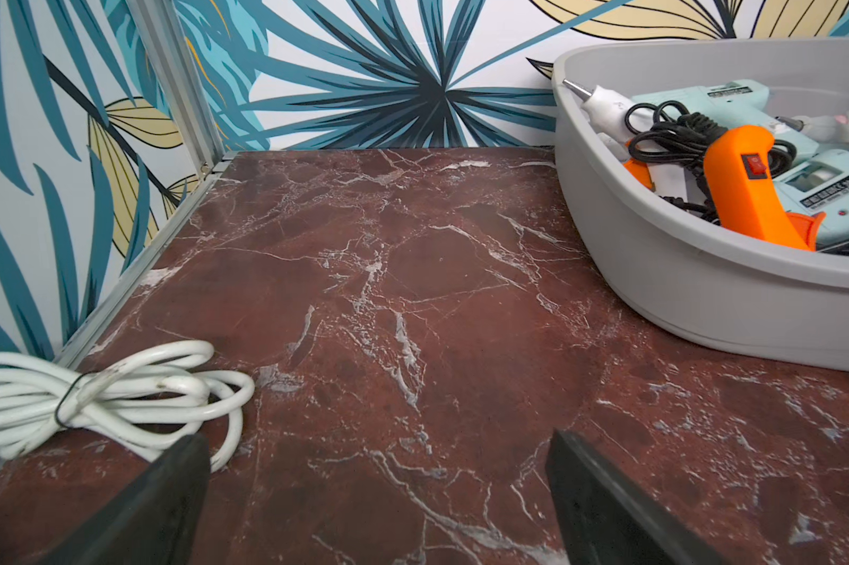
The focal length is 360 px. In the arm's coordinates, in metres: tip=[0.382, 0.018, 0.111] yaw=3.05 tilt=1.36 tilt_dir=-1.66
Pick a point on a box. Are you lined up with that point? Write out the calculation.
Box: at (695, 292)
Spot straight below the gripper: (383, 555)
Error right in the picture ≈ 0.166 m
Error up in the picture ≈ 0.089 m
Picture right, in the arm's axes = (cos(yaw), sin(yaw)) = (cos(3.05), sin(3.05)) = (-0.996, 0.091)
Picture up, in the arm's axes = (-sin(yaw), cos(yaw)) = (-0.091, -0.996)
Move = error right × picture right + error up × picture up = 0.166 × (-0.996, 0.091) + 0.089 × (-0.091, -0.996) = (-0.173, -0.074) m
Target = tip + move = (0.382, 0.018) + (-0.173, -0.074) = (0.209, -0.056) m
Distance to move = √((-0.173)² + (-0.074)²) = 0.188 m
Lined up (within 0.02 m)? 0.188 ≥ 0.02, so no
